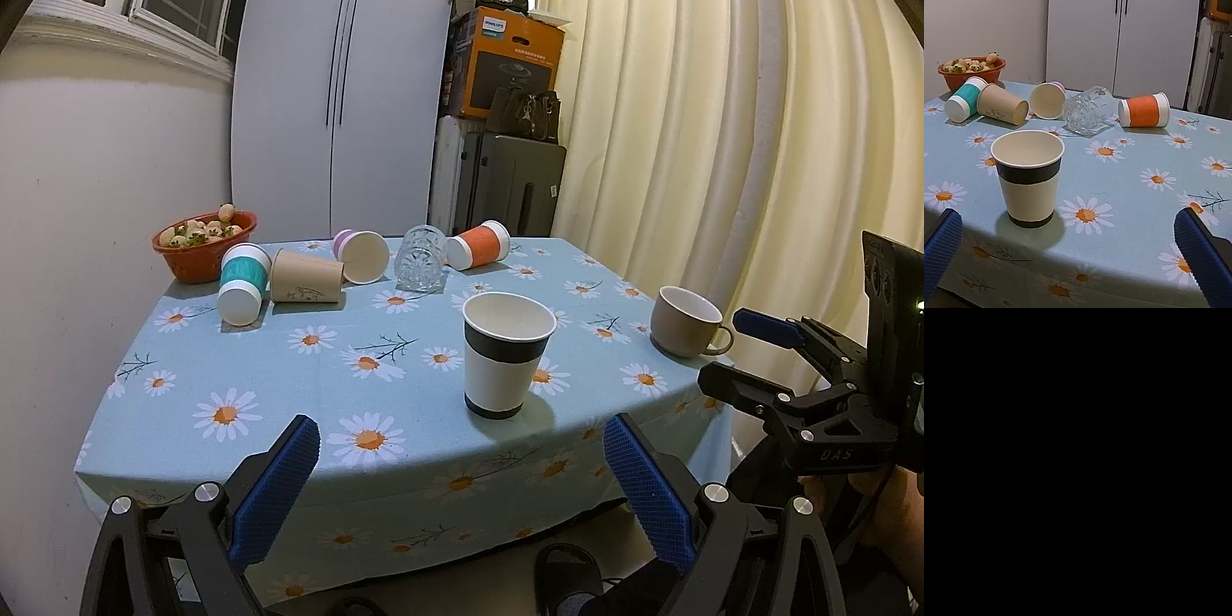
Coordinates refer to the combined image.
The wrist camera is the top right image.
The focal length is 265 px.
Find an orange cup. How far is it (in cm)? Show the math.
Position in the image: (1144, 110)
Edge pixels: (1143, 95), (1144, 128)
Size in the image = sqrt((1144 - 1143)^2 + (128 - 95)^2) = 33 px
True size: about 6.4 cm
Distance = focal length * true size / size in the image = 265 * 6.4 / 33 = 51.4 cm
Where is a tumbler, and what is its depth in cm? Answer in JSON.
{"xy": [1085, 110], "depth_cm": 47.5}
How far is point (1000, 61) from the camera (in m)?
0.697
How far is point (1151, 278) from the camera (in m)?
0.225
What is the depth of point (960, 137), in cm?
45.7
